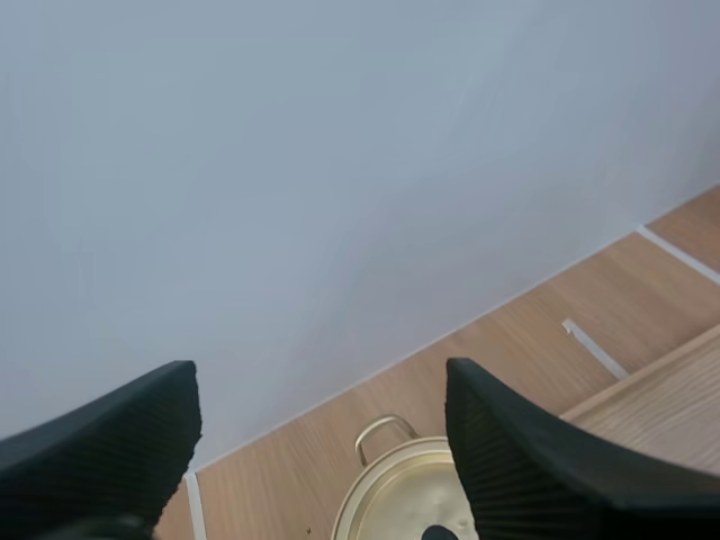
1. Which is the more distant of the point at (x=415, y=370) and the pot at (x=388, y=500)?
The point at (x=415, y=370)
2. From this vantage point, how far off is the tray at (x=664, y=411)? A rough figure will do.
About 40 centimetres
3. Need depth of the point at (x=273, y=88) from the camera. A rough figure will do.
About 27 centimetres
